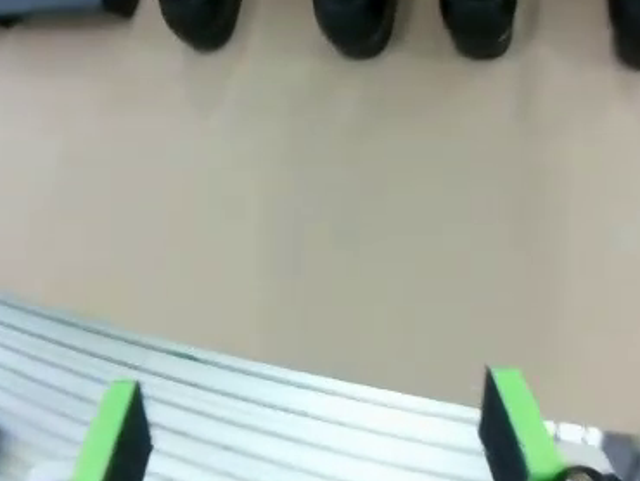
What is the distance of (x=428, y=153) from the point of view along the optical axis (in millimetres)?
567

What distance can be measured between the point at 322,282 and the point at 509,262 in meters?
0.166

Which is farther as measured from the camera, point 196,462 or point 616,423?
point 196,462

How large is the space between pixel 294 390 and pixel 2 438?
452mm

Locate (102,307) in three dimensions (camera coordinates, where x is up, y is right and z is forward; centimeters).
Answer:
(-7.1, -22.6, 63.1)

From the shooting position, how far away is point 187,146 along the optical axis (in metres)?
0.648

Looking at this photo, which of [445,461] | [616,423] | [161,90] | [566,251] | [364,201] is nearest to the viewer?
[616,423]

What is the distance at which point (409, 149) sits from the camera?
0.573m

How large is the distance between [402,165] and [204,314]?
233 mm

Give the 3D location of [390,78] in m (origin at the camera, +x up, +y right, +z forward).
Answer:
(0.156, 0.069, 0.596)

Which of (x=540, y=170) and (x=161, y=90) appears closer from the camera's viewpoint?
(x=540, y=170)

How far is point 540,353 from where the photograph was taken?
49.4 cm

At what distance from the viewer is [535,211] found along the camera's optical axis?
0.523 metres

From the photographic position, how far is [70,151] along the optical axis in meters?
0.699

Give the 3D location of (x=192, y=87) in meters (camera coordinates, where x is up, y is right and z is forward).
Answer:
(0.167, -0.139, 0.666)

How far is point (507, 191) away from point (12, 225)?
22.07 inches

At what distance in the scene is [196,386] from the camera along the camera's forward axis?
2.379ft

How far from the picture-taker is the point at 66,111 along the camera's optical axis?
0.717 metres

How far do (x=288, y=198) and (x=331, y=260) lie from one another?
0.252 feet

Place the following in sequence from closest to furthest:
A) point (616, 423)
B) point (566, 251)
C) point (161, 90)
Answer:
point (616, 423) < point (566, 251) < point (161, 90)

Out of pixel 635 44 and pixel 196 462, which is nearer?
pixel 635 44

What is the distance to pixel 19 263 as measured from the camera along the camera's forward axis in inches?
26.87

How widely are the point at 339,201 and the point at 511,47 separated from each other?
0.729 ft
